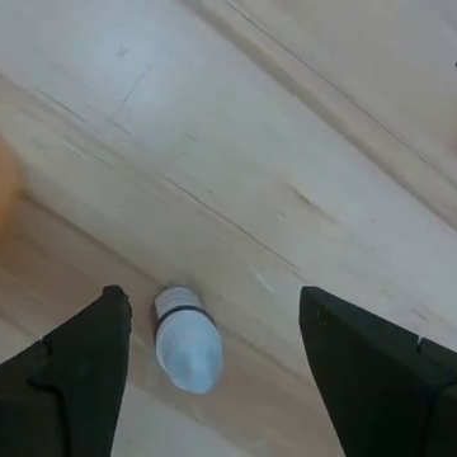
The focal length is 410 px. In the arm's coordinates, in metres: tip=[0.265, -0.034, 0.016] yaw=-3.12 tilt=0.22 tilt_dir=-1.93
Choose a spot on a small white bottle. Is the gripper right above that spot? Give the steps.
Small white bottle: pixel (185, 339)
Where the gripper would land: (199, 269)
Error right in the image ≈ -0.008 m
Error up in the image ≈ -0.010 m
Image right, in the arm's axes = (cos(yaw), sin(yaw)) = (cos(-3.12), sin(-3.12)) = (-1.000, -0.022)
Image up, in the arm's axes = (-sin(yaw), cos(yaw)) = (0.022, -1.000)
Move = error right · image right + error up · image up = -0.008 · (-1.000, -0.022) + (-0.010) · (0.022, -1.000) = (0.008, 0.010) m
New position = tip + move = (0.265, -0.034) + (0.008, 0.010) = (0.273, -0.024) m
Length of the move = √(0.008² + 0.010²) = 0.013 m
Lined up (within 0.02 m)? 0.013 < 0.02, so yes
